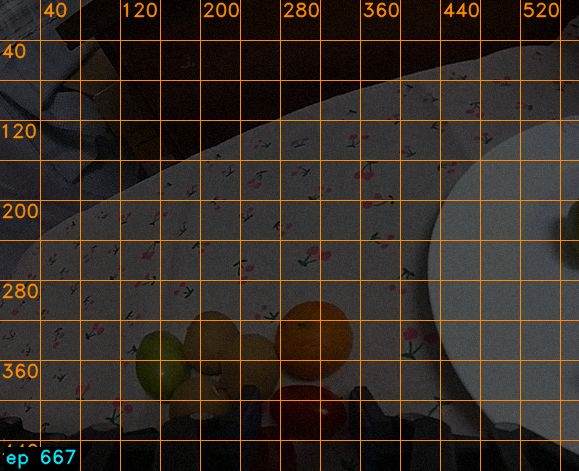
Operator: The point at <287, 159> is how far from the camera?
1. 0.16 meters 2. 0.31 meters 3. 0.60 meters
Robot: 2
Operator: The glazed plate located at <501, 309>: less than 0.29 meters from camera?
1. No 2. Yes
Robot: 2
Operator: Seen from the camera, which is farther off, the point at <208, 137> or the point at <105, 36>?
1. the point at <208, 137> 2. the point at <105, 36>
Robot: 1
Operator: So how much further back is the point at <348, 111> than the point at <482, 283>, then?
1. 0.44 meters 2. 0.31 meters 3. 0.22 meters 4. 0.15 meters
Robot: 4
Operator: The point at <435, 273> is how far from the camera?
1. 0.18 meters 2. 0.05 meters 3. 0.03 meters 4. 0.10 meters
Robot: 1
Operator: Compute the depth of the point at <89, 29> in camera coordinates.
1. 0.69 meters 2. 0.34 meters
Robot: 2
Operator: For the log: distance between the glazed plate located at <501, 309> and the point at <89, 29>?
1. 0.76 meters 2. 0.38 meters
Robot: 2
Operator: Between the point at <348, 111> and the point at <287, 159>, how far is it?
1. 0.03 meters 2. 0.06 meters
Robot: 2
